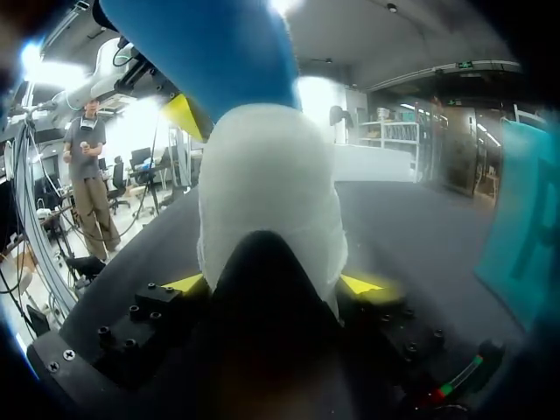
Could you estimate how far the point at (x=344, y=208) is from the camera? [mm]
283 millimeters
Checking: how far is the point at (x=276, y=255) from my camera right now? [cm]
7.6 centimeters
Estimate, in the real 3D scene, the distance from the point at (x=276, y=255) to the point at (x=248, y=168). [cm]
3.8 centimeters
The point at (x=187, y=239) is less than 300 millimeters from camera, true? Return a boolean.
true
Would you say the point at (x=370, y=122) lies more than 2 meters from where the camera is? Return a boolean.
true
